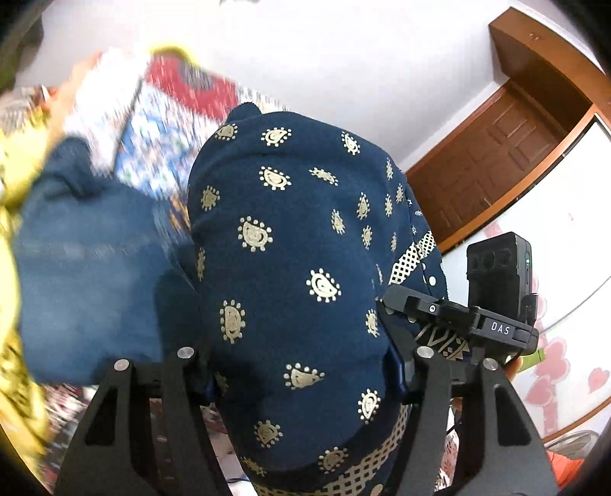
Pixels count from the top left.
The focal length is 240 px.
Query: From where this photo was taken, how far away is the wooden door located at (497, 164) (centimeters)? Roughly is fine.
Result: 136 cm
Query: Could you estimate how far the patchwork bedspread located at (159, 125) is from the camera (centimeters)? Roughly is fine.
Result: 29 cm
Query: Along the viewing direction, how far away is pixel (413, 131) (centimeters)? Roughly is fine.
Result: 172 cm
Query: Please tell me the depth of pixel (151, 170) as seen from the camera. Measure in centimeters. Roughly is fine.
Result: 31 cm
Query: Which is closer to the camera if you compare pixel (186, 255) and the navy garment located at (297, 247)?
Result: the navy garment located at (297, 247)
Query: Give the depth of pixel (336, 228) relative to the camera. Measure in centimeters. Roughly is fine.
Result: 9 cm
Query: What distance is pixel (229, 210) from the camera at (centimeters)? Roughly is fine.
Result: 8 cm
